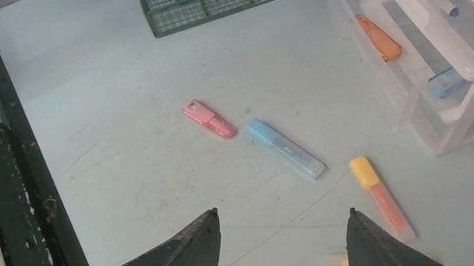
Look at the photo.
Prompt: In standard pixel coordinates, does the blue marker located at (266,135) have a larger x-coordinate than the orange marker located at (360,166)?
1) no
2) yes
Response: 1

Prompt: If I poke the left side of the blue marker located at (266,135), as seen in the image, does it move closer to the orange marker located at (360,166)?
1) yes
2) no
Response: 1

